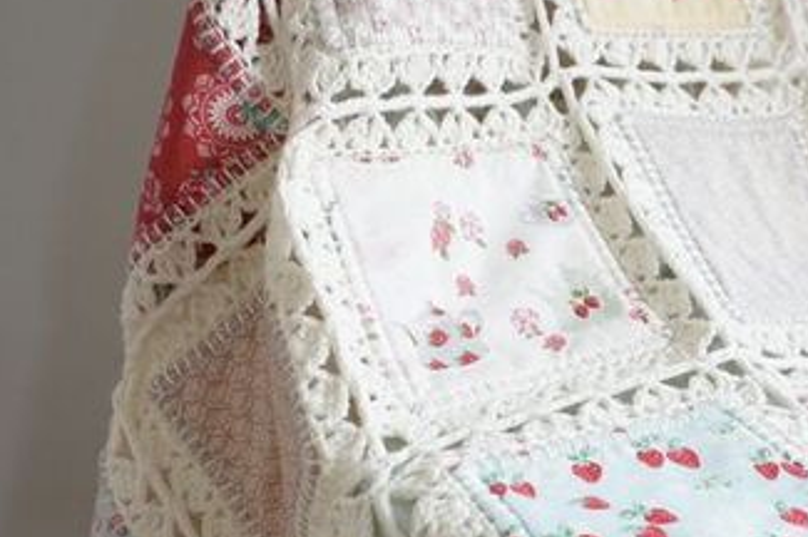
A gripper closing on the white fabric square @ x=481, y=264 needs an opening of about 0.112 meters.
